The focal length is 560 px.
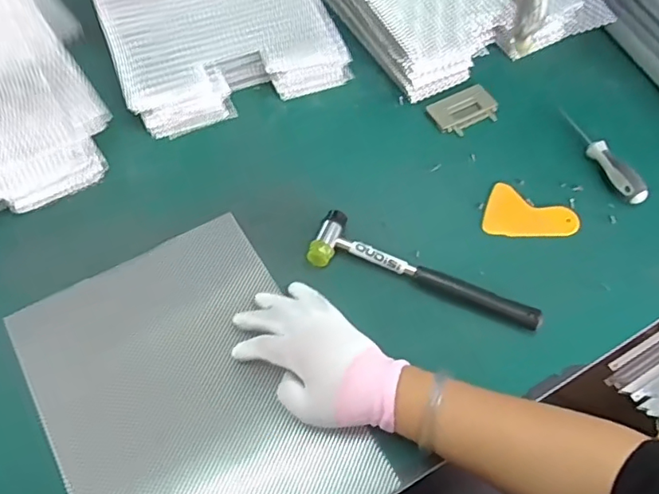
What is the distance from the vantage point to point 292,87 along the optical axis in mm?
691

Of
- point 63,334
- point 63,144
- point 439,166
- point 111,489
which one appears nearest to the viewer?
point 111,489

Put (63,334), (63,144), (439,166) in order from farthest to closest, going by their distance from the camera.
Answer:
(439,166), (63,144), (63,334)

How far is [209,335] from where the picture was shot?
559 millimetres

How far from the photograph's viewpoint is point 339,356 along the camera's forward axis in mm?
494

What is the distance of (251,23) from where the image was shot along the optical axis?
0.691m

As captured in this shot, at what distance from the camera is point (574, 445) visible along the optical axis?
42.5 centimetres

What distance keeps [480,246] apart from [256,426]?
0.992 feet

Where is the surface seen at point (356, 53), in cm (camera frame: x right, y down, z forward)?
(3.6, -25.4, 74.3)

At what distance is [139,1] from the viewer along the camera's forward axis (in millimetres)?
692

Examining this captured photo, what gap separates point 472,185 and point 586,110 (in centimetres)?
19.6

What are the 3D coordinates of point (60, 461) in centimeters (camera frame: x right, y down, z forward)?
(-23.6, 18.9, 48.3)

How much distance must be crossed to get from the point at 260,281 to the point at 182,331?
93 mm

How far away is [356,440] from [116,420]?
0.224 metres

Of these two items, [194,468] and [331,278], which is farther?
[331,278]

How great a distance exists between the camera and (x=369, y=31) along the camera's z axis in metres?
0.727

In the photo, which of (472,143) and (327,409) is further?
(472,143)

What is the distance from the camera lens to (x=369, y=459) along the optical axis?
49.8 cm

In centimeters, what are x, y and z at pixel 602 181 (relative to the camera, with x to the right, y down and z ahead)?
(32.0, -7.7, 65.8)

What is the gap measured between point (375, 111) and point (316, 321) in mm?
320

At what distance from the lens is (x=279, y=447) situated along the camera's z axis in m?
0.504

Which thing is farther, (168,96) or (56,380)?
(168,96)

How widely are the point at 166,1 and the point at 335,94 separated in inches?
9.33
